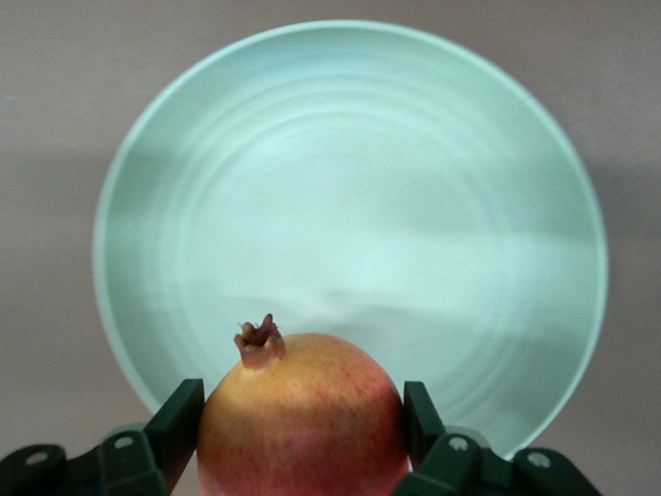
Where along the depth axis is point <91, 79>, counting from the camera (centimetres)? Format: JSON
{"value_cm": 19.4}
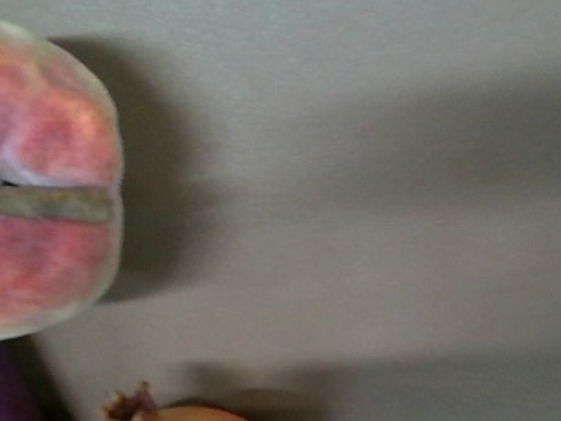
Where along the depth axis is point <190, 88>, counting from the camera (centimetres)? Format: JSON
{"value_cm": 19.6}
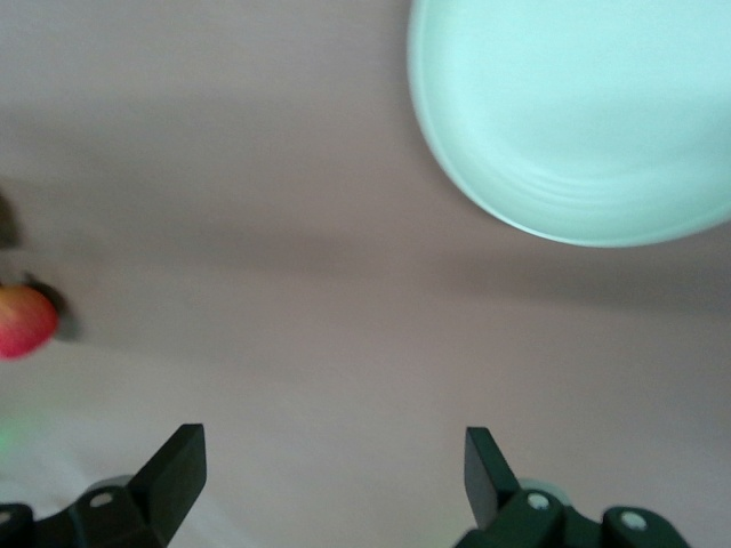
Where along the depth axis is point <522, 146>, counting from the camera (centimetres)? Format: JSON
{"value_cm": 28.0}
